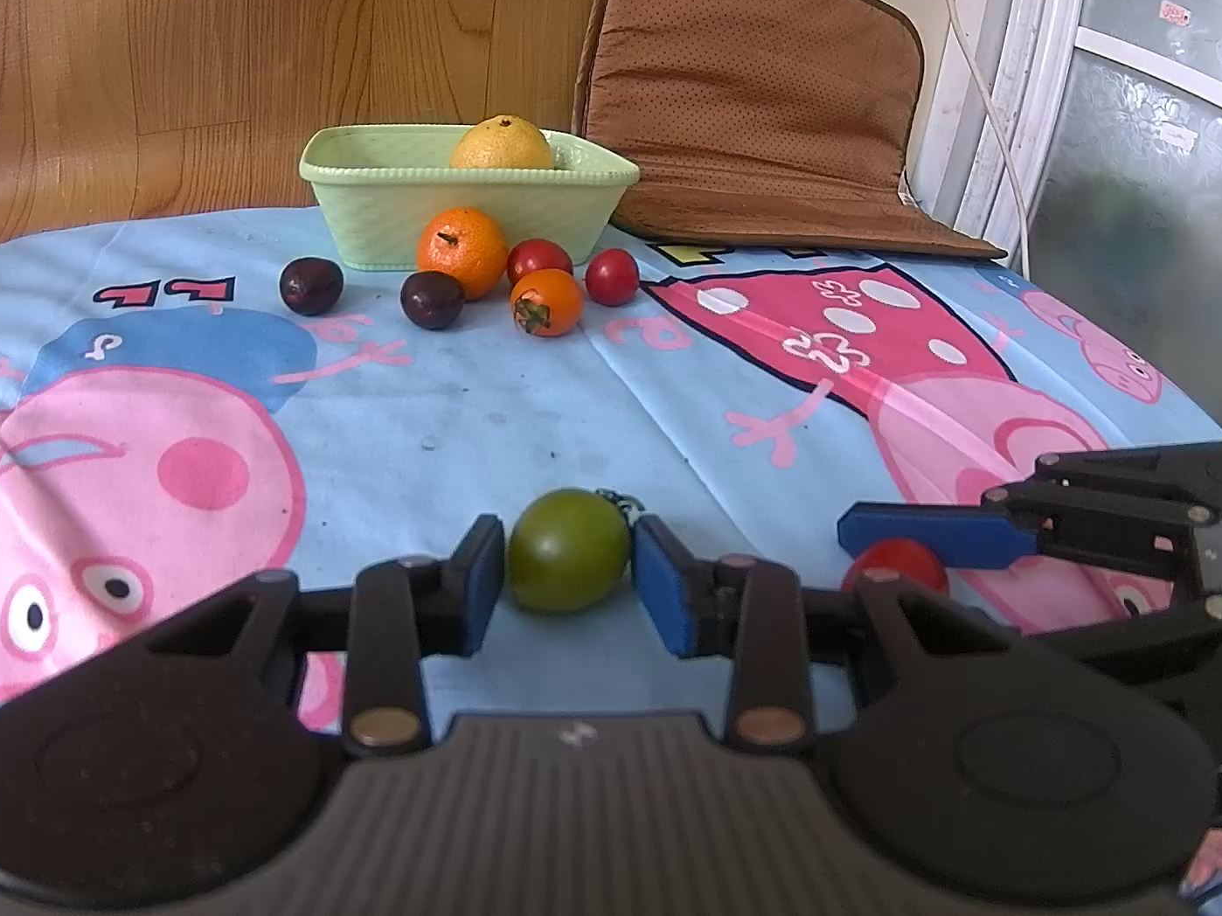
Operator: Judging sizes from this photo as if everything were the same distance away, would you overestimate or underestimate the size of the green tomato at (568, 546) relative to the orange tomato at (549, 298)?
a. overestimate b. underestimate
Robot: a. overestimate
Operator: If a function returns true when its first argument is nearer the camera, does `check(the yellow citrus fruit at (505, 141), the orange tomato at (549, 298))` return true?
a. no b. yes
Robot: a. no
